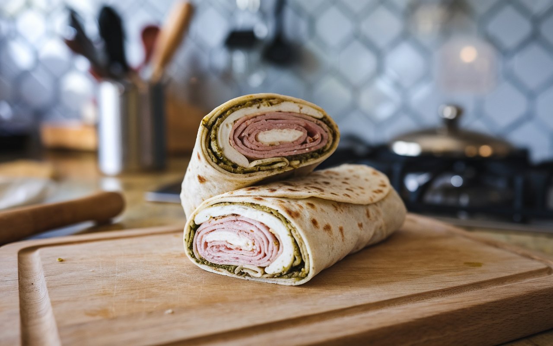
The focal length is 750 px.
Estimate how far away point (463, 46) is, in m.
1.330
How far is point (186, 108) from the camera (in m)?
1.616
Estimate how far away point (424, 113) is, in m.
1.397
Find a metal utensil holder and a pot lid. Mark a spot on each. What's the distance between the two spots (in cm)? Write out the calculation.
Metal utensil holder: pixel (131, 126), depth ≈ 135.5 cm
Pot lid: pixel (450, 140), depth ≈ 113.9 cm
Gap across the image ≈ 52.8 cm
Depth gap = 135.5 - 113.9 = 21.6 cm
Total distance = √(gap across the image² + depth gap²) = √(52.8² + 21.6²) = 57.0 cm
